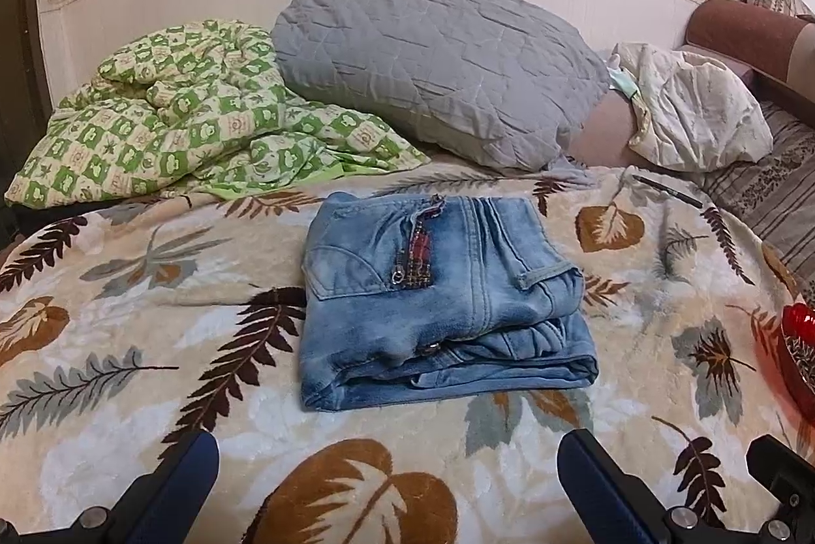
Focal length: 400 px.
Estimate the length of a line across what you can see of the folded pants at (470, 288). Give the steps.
True size: about 20.5 cm
Edge pixels: (305, 305), (583, 278)
Apparent size = sqrt((583 - 305)^2 + (305 - 278)^2) = 279 px
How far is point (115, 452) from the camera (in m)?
0.22
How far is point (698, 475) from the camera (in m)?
0.21
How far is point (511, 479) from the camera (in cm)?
22.4
